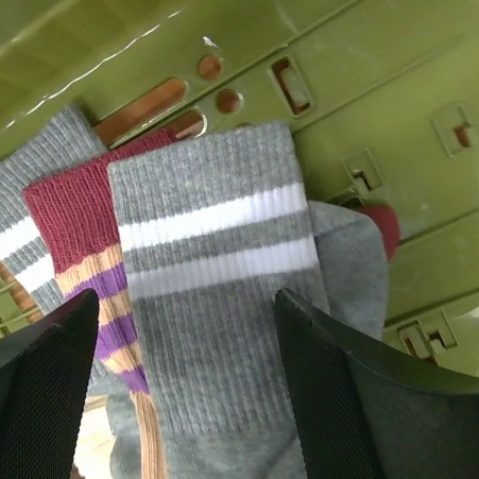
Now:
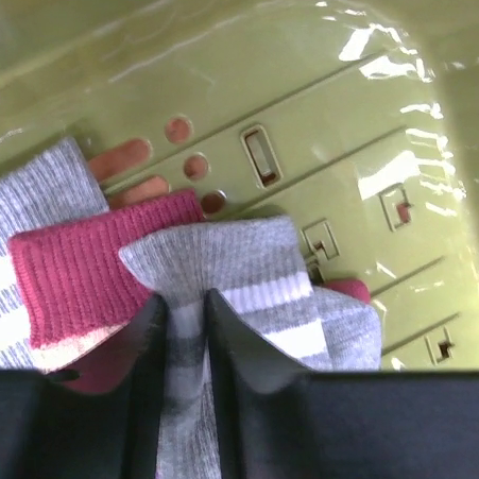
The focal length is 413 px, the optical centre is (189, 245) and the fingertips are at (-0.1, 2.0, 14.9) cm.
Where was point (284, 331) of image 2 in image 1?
[275, 246]
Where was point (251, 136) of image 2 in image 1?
[284, 67]
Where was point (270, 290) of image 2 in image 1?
[263, 202]
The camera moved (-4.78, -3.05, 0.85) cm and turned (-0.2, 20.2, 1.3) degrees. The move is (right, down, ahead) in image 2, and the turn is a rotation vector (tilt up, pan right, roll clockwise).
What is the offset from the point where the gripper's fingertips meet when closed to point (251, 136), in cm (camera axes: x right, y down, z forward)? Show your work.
In image 1: (284, 67)
Lens distortion: small
With the camera's turn undone = (284, 67) rotated by (0.2, -20.2, -1.3) degrees = (133, 68)
Disparity in x = 133 - 251 = -118 px
Pixels from centre = 133 - 189 = -56 px
Depth = (focal length × move right - pixels from centre × move ahead) / disparity = (413 × (-4.78) - (-56) × 0.85) / (-118) = (-1974.14 - (-47.6)) / (-118) = -1926.54 / (-118) = 16.3 cm
Right of the camera = (x - centre x) × depth / focal length = (251 - 189) × 16.3 / 413 = 2.4 cm
Down from the camera = (y - centre y) × depth / focal length = (136 - 245) × 16.3 / 413 = -4.3 cm
From the fingertips = (right, down, depth) - fingertips = (2.4, -4.3, 16.3) - (-0.1, 2.0, 14.9) = (2.5, -6.3, 1.4) cm
Is that point where the fingertips would close? no
